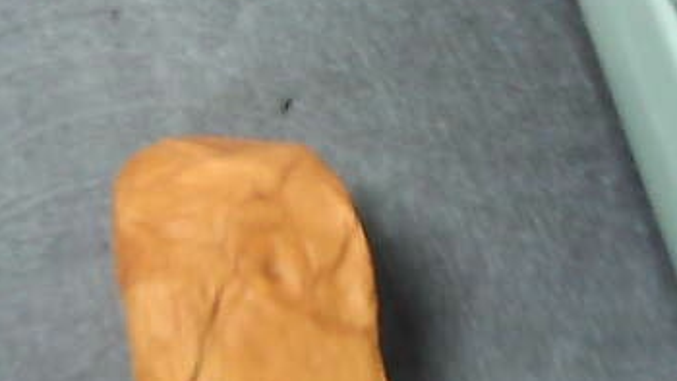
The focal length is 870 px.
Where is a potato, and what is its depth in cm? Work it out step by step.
Position in the image: (256, 358)
Endpoints: (135, 376), (380, 345)
Size in pixels = √((380 − 135)² + (376 − 345)²) = 247 px
Actual size ≈ 4.5 cm
Distance = focal length × actual size ÷ size in pixels = 870 × 4.5 ÷ 247 = 15.9 cm
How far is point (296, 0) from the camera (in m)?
0.22
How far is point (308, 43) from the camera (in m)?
0.22
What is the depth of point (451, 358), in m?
0.20
